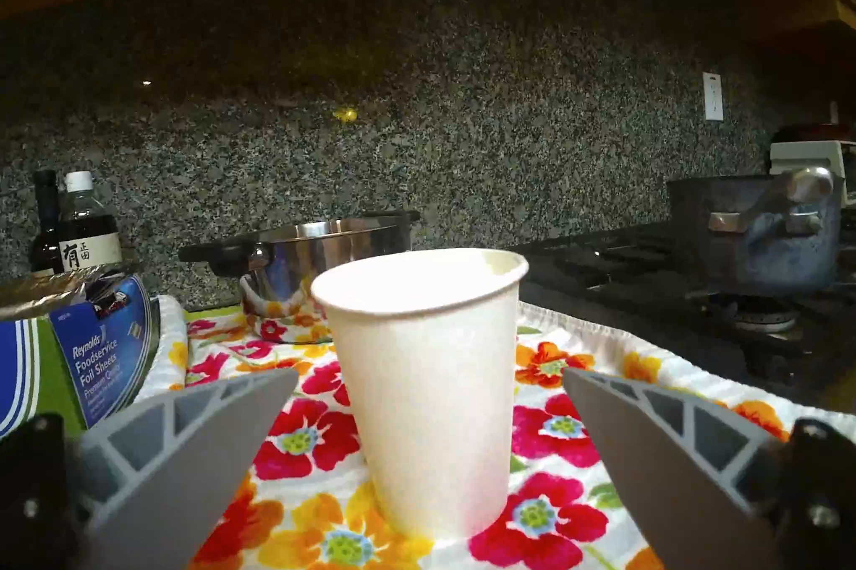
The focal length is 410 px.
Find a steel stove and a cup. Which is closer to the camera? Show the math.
Steel stove: pixel (789, 347), depth ≈ 22.5 cm
Cup: pixel (423, 324), depth ≈ 12.5 cm
Comparison: 12.5 < 22.5
Answer: cup
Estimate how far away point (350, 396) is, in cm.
15.1
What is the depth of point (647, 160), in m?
0.829
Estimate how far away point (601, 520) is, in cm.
15.3
